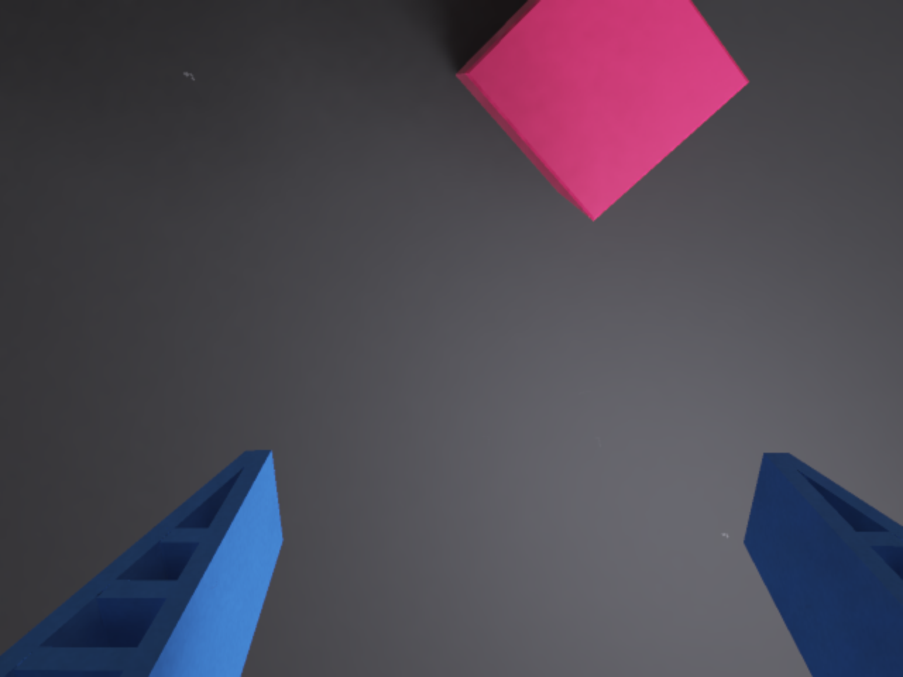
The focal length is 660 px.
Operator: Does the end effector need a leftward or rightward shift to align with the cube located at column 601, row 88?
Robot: Right, that's it.
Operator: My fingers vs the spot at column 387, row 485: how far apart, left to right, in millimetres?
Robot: That's 30 millimetres left.
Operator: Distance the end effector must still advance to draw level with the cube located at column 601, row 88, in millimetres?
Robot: 47 millimetres along the approach axis.
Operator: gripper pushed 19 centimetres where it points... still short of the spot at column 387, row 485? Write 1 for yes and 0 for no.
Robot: 0
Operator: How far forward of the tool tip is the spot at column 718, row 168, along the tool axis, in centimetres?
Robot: The spot at column 718, row 168 is 8.7 centimetres ahead.
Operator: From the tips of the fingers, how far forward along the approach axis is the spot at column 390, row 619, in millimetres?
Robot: Approximately 77 millimetres.
